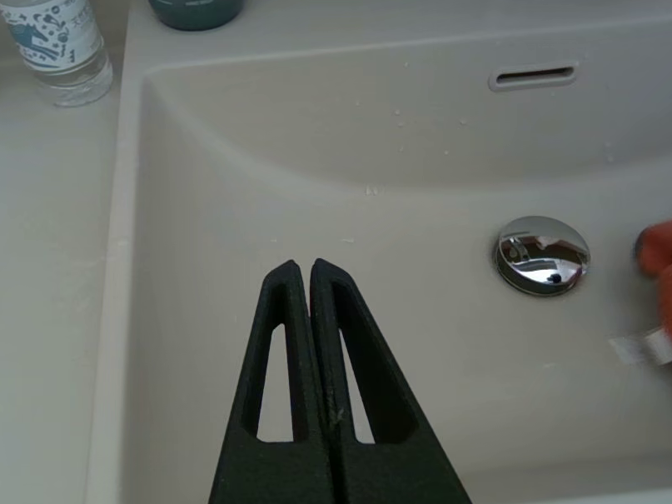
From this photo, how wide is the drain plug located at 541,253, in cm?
Close to 6.7 centimetres.
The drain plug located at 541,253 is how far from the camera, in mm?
410 millimetres or so.
